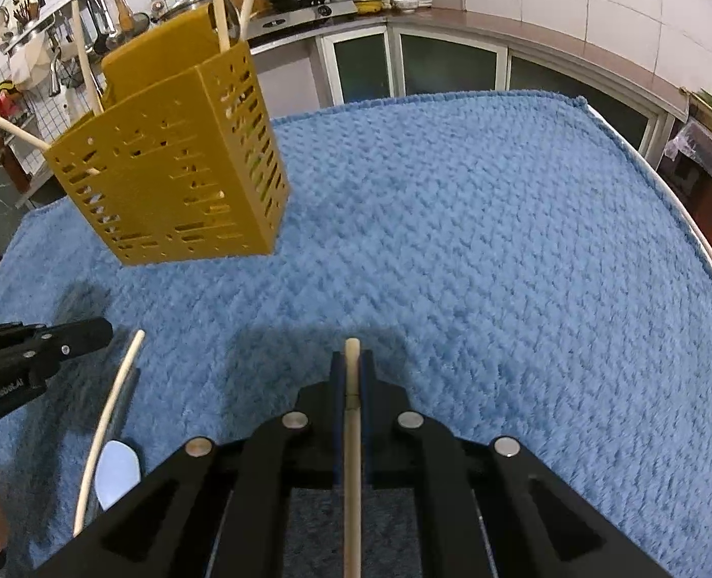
Question: In this picture, how far from the camera is the thin pale chopstick at (112, 407)?
A. 6 inches
B. 3 inches
C. 8 inches
D. 4 inches
Answer: A

Question: Estimate how far from the lens the blue towel at (477, 248) is.
A. 7 inches
B. 12 inches
Answer: A

Question: How long would a straight line from the gold perforated utensil holder at (180, 182) to the blue towel at (477, 248) be?
A. 7 inches
B. 3 inches
Answer: A

Question: Compare the spot at (137, 444) with the spot at (282, 428): which one is closer to the camera?
A. the spot at (137, 444)
B. the spot at (282, 428)
Answer: B

Question: The spot at (350, 113) farther than the spot at (114, 469) by?
A. 11 inches
B. 8 inches
C. 16 inches
D. 5 inches
Answer: B

